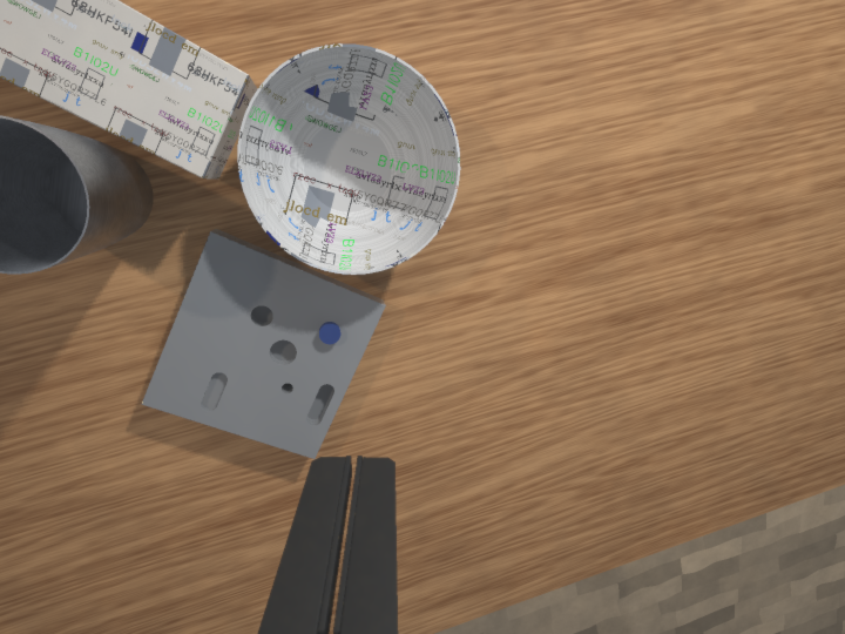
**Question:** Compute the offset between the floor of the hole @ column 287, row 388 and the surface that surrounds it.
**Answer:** 1.8 centimeters

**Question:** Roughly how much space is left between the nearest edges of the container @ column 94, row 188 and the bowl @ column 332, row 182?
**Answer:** 7.0 centimeters

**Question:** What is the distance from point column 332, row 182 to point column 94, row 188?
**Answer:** 18.0 centimeters

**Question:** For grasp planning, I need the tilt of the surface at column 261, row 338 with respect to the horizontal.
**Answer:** 0 degrees

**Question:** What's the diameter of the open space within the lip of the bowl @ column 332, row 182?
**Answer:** 15.2 centimeters

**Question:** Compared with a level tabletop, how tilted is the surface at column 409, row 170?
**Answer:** 45 degrees

